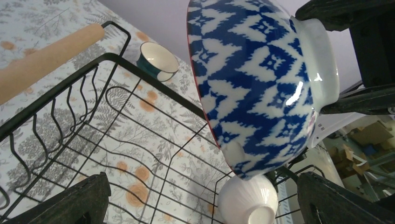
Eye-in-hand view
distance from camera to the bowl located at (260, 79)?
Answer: 79 mm
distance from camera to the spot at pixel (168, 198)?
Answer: 376 mm
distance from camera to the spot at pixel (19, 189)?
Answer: 261 mm
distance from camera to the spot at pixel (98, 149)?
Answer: 353 mm
